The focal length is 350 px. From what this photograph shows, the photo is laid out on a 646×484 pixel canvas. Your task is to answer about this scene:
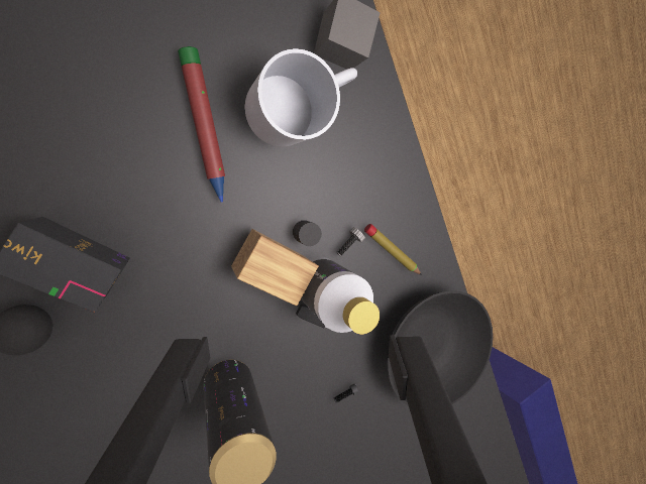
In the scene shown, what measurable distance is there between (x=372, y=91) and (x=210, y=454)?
394 mm

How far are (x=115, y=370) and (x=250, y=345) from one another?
0.137 metres

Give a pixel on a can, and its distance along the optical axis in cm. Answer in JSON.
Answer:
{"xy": [236, 427], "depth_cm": 28.9}

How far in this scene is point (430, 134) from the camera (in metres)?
1.386

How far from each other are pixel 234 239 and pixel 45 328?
18.1 cm

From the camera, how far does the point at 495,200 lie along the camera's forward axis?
1.552m

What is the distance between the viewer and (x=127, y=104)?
32.8 centimetres

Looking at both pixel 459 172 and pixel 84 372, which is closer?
pixel 84 372

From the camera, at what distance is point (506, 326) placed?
170.4cm

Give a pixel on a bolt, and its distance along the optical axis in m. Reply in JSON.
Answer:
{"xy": [351, 240], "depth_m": 0.417}

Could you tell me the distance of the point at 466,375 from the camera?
491 millimetres

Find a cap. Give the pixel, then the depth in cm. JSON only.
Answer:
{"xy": [307, 233], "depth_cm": 38.3}

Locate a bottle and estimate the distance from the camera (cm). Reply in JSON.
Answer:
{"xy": [340, 298], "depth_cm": 32.2}

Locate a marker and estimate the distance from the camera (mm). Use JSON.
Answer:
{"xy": [203, 117], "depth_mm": 335}

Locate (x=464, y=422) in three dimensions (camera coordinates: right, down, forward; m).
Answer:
(0.220, 0.281, 0.550)

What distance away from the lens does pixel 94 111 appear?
1.049ft

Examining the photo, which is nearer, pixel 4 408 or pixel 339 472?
pixel 4 408

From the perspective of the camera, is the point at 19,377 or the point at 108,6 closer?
the point at 108,6

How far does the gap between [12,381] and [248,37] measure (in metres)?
0.399

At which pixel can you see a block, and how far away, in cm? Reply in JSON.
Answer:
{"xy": [274, 267], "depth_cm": 34.6}

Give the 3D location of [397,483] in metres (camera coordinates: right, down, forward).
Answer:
(0.109, 0.355, 0.521)

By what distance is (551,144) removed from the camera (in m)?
1.615

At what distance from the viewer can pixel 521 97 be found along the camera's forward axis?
1510 millimetres
